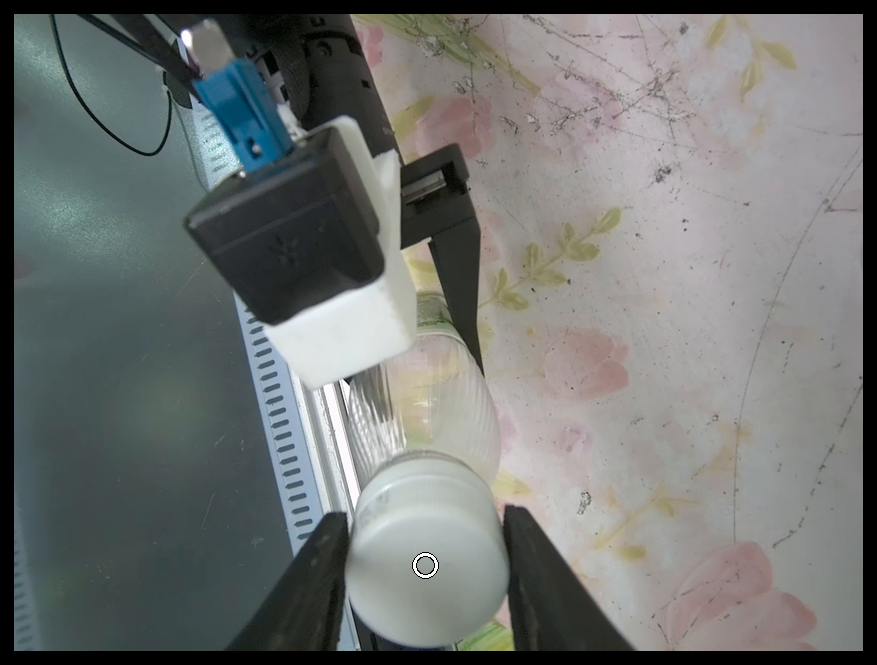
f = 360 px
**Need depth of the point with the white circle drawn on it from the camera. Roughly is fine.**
Approximately 8 cm.

